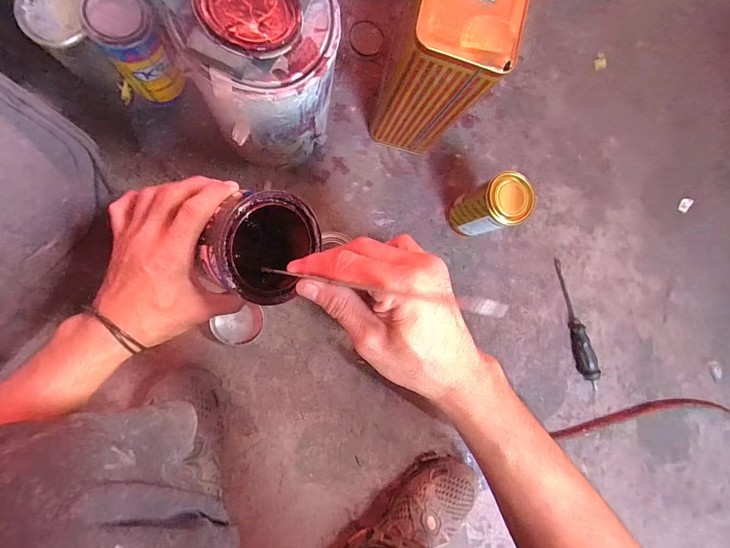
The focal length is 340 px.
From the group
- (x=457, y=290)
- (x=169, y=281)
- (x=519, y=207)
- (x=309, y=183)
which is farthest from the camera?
(x=457, y=290)

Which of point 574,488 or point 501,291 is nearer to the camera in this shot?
point 574,488

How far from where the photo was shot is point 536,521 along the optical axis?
0.739 ft

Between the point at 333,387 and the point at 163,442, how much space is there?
0.907 feet

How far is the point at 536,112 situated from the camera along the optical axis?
0.577 metres

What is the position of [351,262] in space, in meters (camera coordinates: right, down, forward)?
(-0.009, -0.008, 0.228)

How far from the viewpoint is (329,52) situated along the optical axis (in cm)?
33.1

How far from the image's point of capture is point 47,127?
29.7 cm

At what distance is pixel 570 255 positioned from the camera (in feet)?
1.981

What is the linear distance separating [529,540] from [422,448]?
33.2 cm

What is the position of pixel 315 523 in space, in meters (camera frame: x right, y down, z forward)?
(-0.075, 0.380, 0.521)

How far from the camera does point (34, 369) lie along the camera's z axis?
0.258 metres

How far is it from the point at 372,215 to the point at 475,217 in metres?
0.157

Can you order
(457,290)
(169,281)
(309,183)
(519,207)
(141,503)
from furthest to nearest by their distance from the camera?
(457,290) → (309,183) → (519,207) → (169,281) → (141,503)

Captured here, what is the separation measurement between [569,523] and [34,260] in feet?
1.775

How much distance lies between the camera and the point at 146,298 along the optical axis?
0.287 meters

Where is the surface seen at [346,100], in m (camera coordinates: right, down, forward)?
(-0.030, -0.272, 0.537)

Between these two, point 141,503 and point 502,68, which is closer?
point 141,503

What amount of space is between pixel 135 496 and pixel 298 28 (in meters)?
0.363

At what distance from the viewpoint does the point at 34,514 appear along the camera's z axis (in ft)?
0.354

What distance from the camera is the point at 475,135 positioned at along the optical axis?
1.874ft

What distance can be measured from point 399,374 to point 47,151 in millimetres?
368
